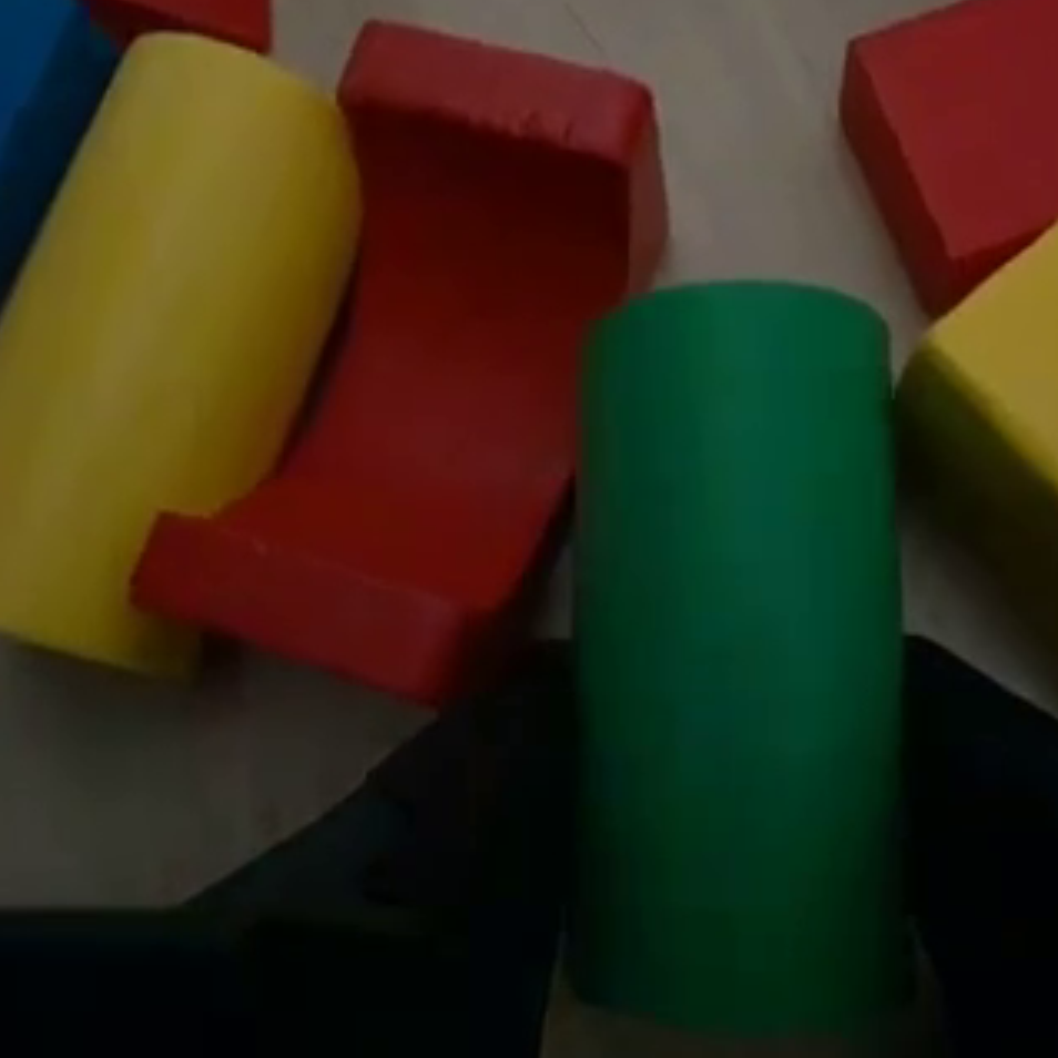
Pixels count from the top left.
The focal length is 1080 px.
Which side of the yellow block located at (158, 337) needs a block so the green cylinder located at (736, 923) can't slide sideways into it, left or right, from the camera's view? -> Right
A robot computes the horizontal offset from the yellow block located at (158, 337) to the green cylinder located at (736, 923) in image pixels, with x increasing rightward. Is that offset negative or positive? -> Positive
